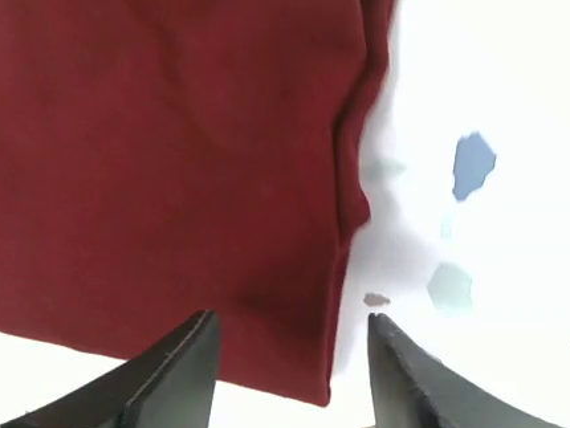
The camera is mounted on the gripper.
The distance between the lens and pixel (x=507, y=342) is 6.5 inches.
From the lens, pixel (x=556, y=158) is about 5.7 inches away.
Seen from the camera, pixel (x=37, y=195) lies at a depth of 7.9 inches.
